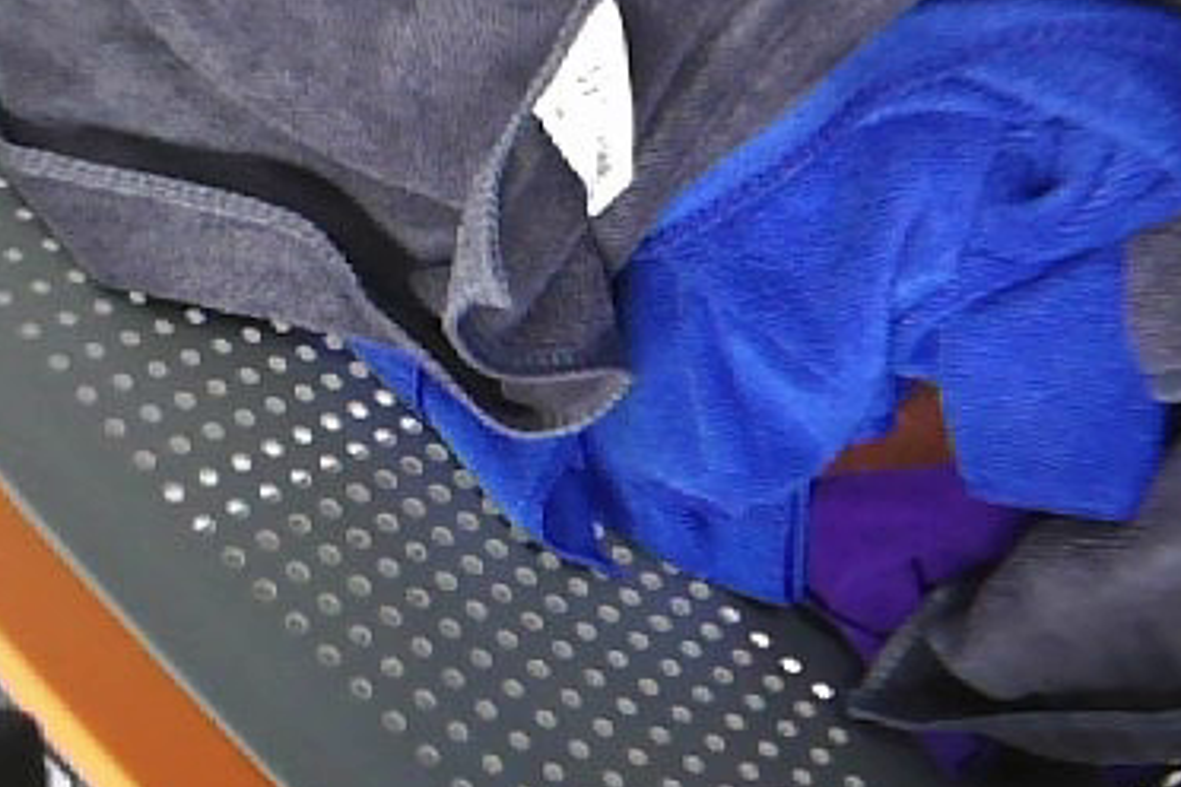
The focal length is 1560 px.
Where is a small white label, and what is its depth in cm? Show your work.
Location: (588, 112)
Edges: (534, 104), (633, 104)
Span in pixels = 633 - 534 = 99 px
Physical span ~ 1.7 cm
Distance from the camera = focal length * physical span / span in pixels = 1560 * 1.7 / 99 = 26.8 cm
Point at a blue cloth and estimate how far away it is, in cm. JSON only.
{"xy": [938, 258], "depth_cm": 32.2}
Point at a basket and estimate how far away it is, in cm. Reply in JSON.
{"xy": [398, 633], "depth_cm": 35.5}
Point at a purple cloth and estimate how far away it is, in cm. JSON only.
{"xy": [906, 553], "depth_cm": 38.7}
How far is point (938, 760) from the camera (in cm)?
39.2
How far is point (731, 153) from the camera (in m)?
0.32
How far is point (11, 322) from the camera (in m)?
0.36
